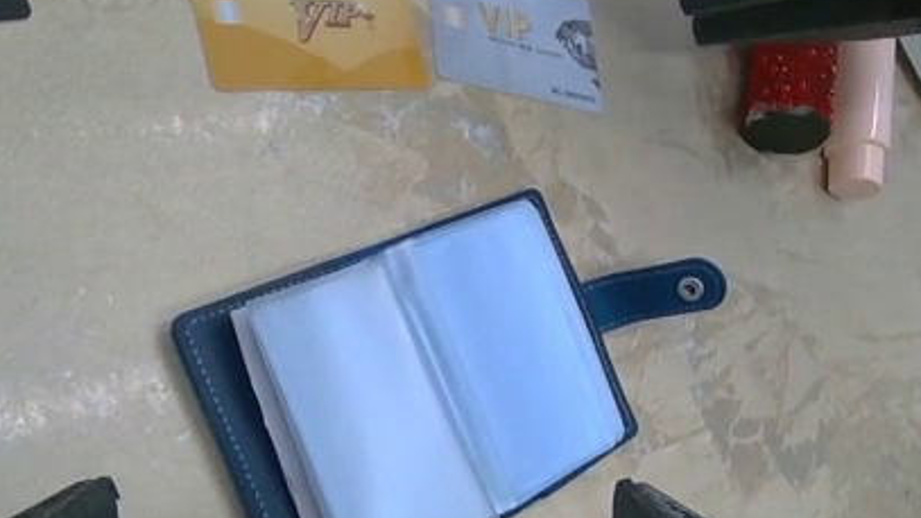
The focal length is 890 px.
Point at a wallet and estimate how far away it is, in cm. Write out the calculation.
Position in the image: (399, 392)
Edge pixels: (416, 231), (529, 502)
Apparent size = sqrt((529 - 416)^2 + (502 - 231)^2) = 294 px
Physical size: about 9.9 cm
Distance from the camera = focal length * physical size / apparent size = 890 * 9.9 / 294 = 30.0 cm
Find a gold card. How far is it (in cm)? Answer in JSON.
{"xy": [297, 16], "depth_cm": 29.4}
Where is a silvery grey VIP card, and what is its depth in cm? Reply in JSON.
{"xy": [514, 35], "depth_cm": 35.1}
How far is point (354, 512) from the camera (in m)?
0.252
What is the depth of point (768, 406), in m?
0.399
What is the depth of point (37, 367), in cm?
22.9
